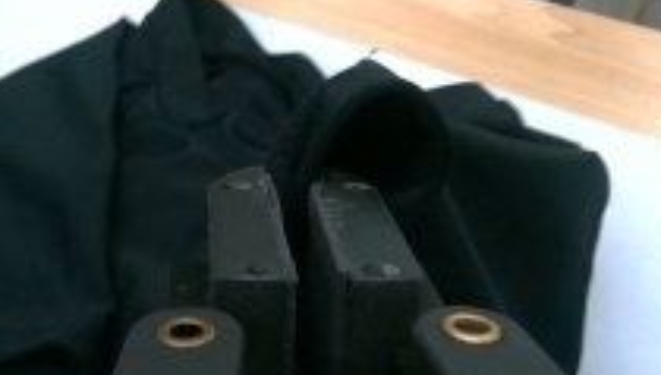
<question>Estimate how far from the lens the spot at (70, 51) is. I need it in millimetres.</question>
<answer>278</answer>
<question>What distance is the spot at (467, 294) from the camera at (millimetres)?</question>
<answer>163</answer>
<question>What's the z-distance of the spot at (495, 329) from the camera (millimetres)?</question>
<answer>76</answer>
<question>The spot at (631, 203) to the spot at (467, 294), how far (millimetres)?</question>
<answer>117</answer>
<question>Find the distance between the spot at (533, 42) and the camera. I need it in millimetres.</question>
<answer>351</answer>
